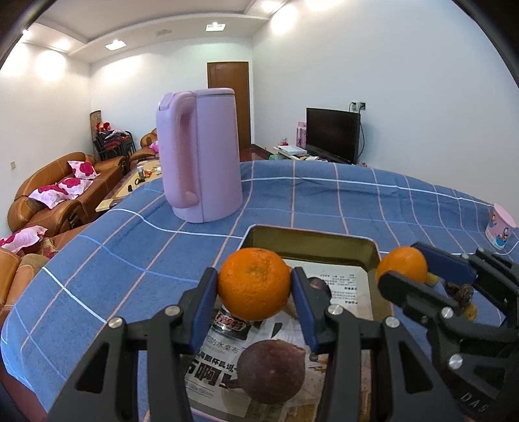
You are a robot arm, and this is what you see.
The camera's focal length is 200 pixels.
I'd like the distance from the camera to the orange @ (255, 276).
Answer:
Somewhere near 10.4 cm.
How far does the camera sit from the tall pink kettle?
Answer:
It's about 24.9 cm away.
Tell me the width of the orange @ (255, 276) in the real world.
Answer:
Looks like 4.2 cm.
